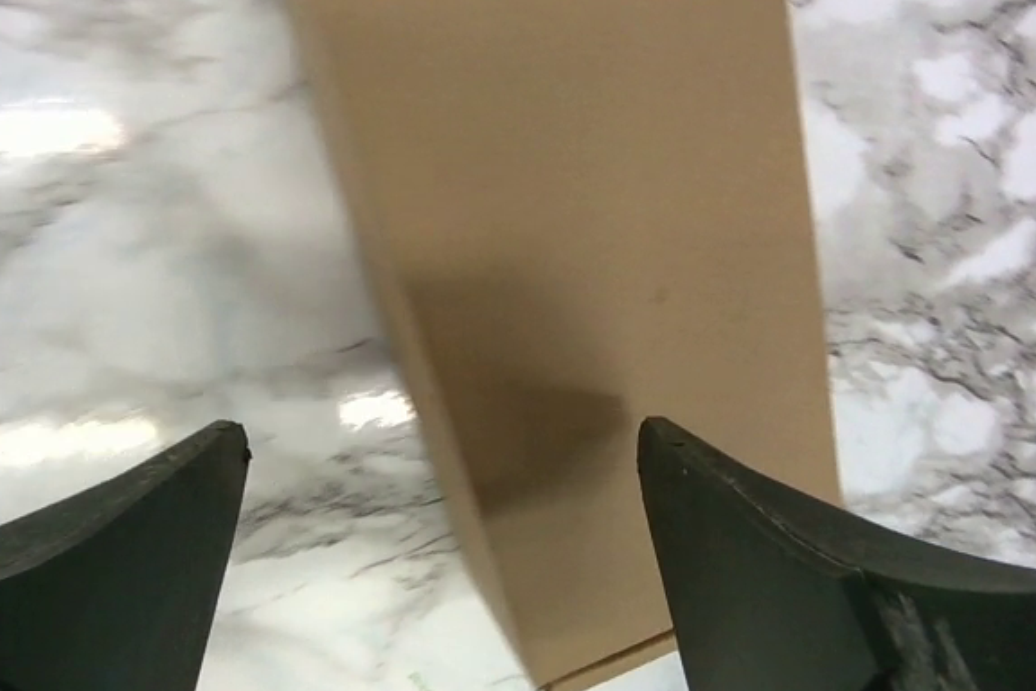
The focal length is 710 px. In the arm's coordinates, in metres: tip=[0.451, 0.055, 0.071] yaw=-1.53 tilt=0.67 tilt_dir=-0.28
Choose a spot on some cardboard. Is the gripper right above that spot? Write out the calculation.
Cardboard: pixel (556, 83)
Spot straight below the gripper: (438, 433)
Gap right in the picture ≈ 0.023 m
Gap up in the picture ≈ 0.069 m
Picture right, in the arm's axes = (cos(yaw), sin(yaw)) = (cos(-1.53), sin(-1.53)) = (0.041, -0.999)
Picture up, in the arm's axes = (-sin(yaw), cos(yaw)) = (0.999, 0.041)
Move = gap right · picture right + gap up · picture up = 0.023 · (0.041, -0.999) + 0.069 · (0.999, 0.041) = (0.070, -0.020) m
Goal = tip + move = (0.451, 0.055) + (0.070, -0.020) = (0.521, 0.035) m
Distance to move = √(0.070² + (-0.020)²) = 0.073 m
Lined up (within 0.02 m)? 0.073 ≥ 0.02, so no
